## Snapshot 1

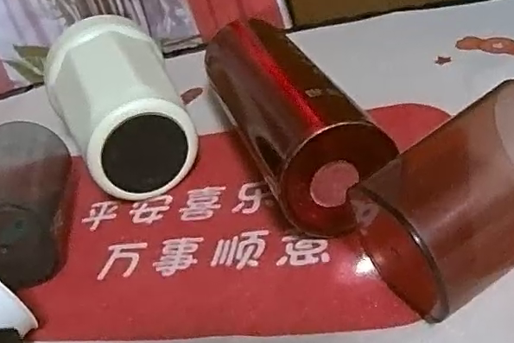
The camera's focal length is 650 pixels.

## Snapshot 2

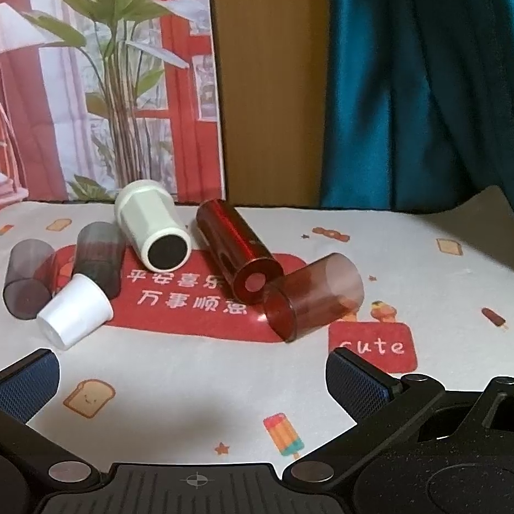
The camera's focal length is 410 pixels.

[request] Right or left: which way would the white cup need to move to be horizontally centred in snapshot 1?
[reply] right
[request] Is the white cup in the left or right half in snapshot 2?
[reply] left
